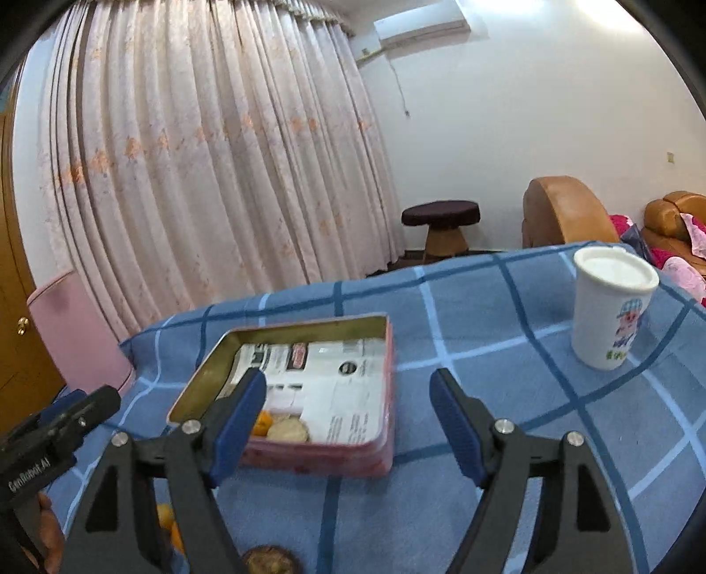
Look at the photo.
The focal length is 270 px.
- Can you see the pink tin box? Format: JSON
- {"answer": true}
